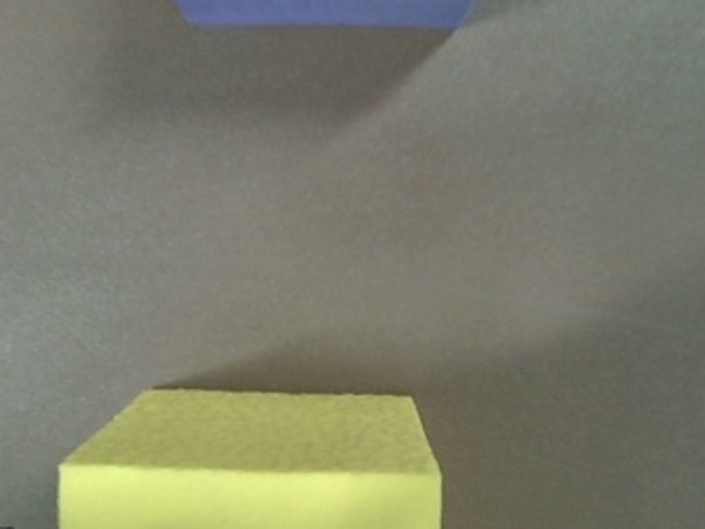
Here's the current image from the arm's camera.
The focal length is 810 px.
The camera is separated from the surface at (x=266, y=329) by 18.3 centimetres.
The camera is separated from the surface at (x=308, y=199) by 18.2 centimetres.
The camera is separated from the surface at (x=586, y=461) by 18.6 centimetres.
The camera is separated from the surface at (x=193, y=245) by 18.2 centimetres.
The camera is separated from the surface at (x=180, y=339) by 18.3 centimetres.
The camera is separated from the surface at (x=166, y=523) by 12.5 centimetres.
